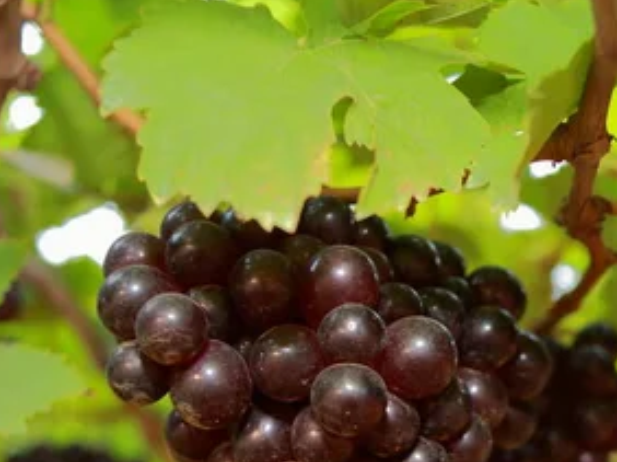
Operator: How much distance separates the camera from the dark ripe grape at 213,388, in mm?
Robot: 531 mm
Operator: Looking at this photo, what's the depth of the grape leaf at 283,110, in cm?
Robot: 53.3 cm
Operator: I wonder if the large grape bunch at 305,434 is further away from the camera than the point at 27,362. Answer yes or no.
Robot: no
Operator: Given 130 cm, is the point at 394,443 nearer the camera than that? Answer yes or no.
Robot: yes
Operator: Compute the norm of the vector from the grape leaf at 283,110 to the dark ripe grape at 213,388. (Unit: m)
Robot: 0.076 m
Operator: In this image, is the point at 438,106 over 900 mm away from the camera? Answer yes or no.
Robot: no
